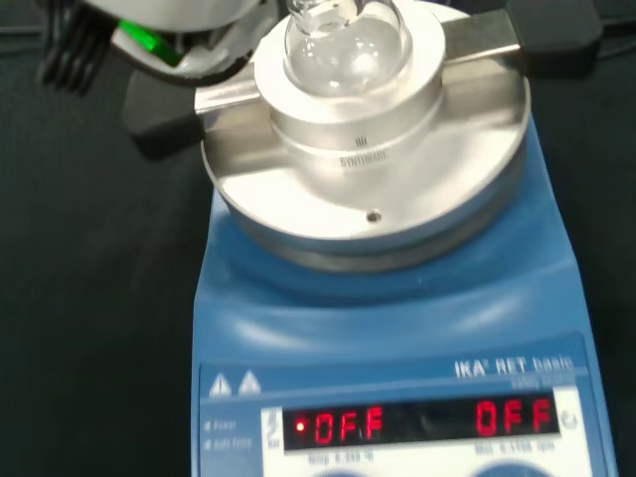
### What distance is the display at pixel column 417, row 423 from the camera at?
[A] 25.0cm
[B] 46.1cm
[A] 25.0cm

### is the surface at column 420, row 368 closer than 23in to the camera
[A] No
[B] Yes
[B] Yes

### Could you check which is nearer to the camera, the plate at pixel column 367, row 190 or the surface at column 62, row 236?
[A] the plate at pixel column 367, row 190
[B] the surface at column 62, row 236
[A] the plate at pixel column 367, row 190

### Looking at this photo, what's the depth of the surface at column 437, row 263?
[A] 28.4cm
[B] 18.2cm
[A] 28.4cm

